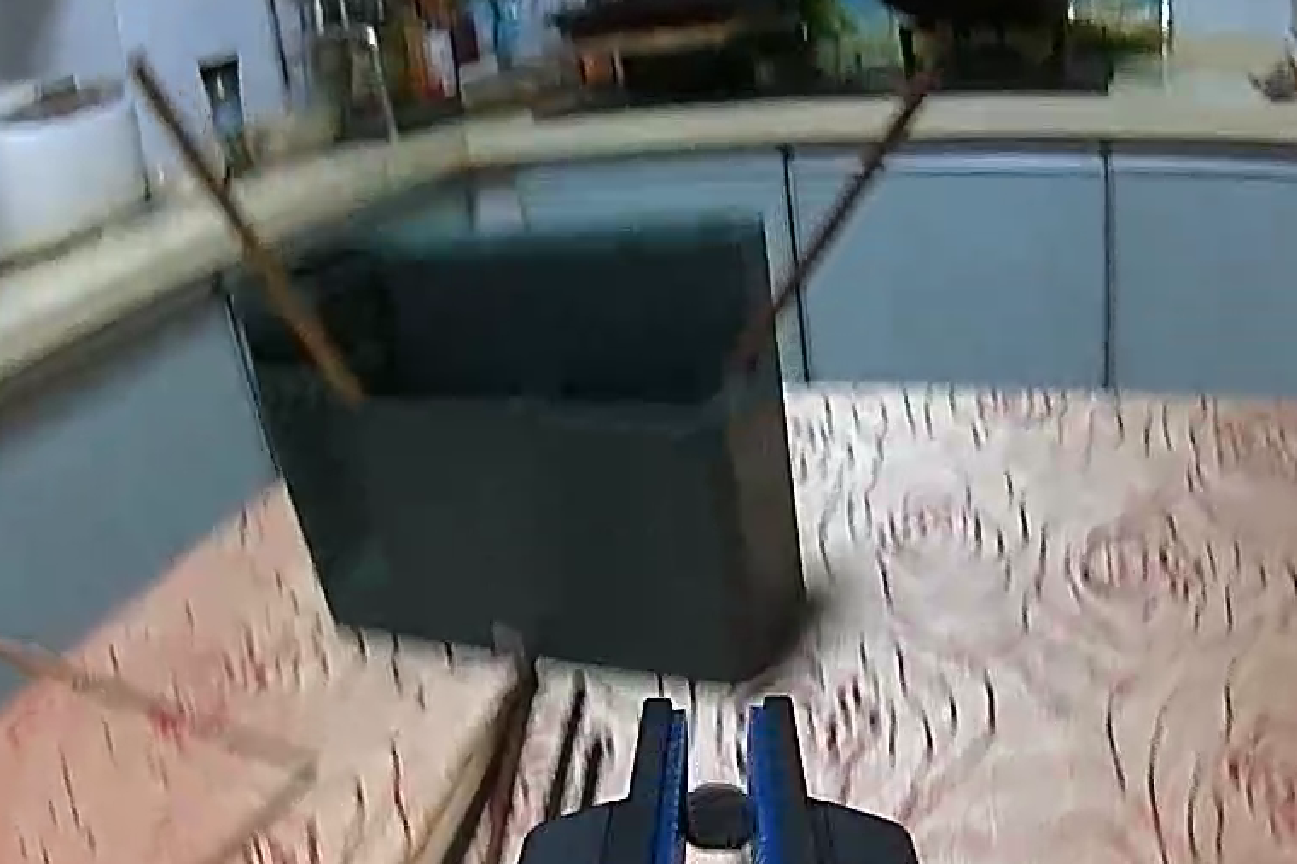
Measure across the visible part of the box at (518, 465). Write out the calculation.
Physical span ~ 17.0 cm
Edges: (508, 230), (528, 660)
Apparent span = sqrt((528 - 508)**2 + (660 - 230)**2) = 430 px
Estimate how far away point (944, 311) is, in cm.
118.1
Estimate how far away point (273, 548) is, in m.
0.541
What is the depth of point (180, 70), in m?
1.269
